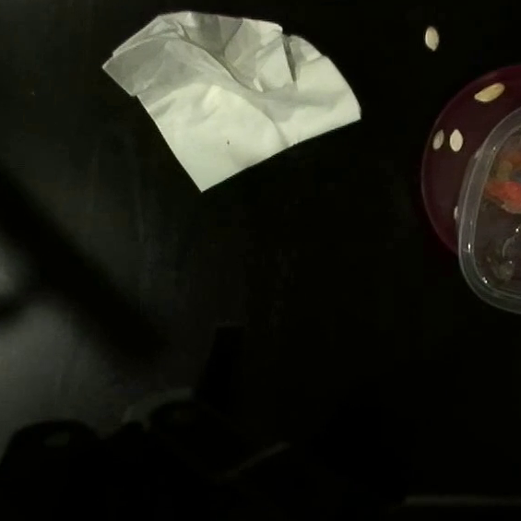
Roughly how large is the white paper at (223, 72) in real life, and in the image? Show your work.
Physical size ≈ 14.0 cm
Edges: (175, 13), (284, 148)
Apparent size = √((284 - 175)² + (148 - 13)²) = 174 px
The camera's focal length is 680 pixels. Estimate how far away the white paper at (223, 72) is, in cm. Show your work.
Distance = focal length × physical size / apparent size = 680 × 14.0 / 174 = 54.7 cm
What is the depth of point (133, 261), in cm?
60.2
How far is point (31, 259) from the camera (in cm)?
59.0
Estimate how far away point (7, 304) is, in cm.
59.8
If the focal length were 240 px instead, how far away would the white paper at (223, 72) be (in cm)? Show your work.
Distance = focal length × physical size / apparent size = 240 × 14.0 / 174 = 19.3 cm
